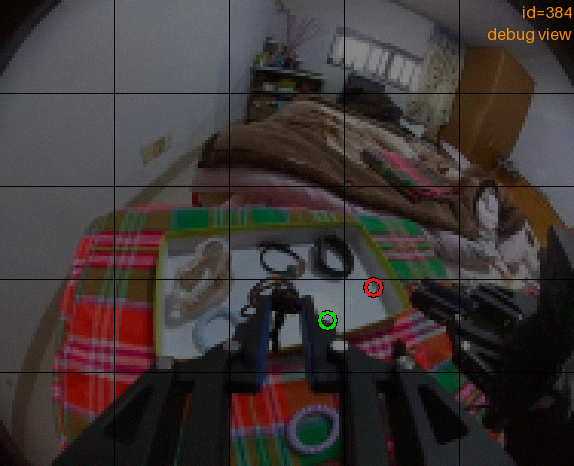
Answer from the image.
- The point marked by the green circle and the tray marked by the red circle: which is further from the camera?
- The tray marked by the red circle.
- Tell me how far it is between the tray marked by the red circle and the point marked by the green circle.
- Approx. 9.2 cm.
